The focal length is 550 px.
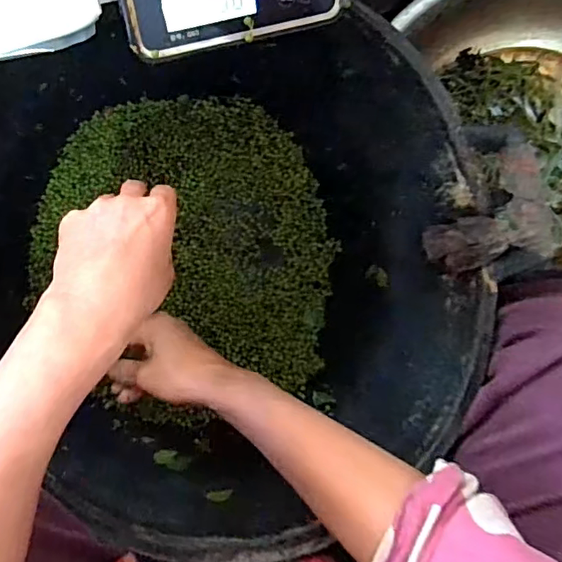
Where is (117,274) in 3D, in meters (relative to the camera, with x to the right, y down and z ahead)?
(-0.091, -0.004, 0.290)

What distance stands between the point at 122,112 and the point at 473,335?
1.289 ft

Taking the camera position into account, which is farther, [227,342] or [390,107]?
[227,342]

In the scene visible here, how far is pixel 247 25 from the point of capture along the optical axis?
1.118 feet

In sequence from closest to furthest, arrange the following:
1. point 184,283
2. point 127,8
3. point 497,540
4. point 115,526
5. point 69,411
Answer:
point 69,411 → point 127,8 → point 497,540 → point 115,526 → point 184,283

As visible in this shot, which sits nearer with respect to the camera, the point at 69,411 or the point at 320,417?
the point at 69,411

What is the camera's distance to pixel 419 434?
51.6cm

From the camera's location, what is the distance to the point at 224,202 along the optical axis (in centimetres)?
60.8

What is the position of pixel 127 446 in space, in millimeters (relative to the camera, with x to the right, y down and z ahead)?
(-145, 148, 507)

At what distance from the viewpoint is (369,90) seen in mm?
545

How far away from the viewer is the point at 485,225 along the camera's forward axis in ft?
1.594

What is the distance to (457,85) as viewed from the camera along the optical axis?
66.0cm

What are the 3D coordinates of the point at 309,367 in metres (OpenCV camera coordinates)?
(0.021, 0.085, 0.610)

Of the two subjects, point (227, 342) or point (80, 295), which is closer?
point (80, 295)

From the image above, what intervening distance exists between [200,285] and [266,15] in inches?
12.58

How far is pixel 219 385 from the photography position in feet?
1.438

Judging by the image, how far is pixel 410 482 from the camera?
392 mm

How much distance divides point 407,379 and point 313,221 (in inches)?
7.75

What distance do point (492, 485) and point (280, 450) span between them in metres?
0.164

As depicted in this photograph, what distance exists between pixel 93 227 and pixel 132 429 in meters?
0.270

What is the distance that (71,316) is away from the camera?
274 mm

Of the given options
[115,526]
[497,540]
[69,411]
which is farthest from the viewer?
[115,526]

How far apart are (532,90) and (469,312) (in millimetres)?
307
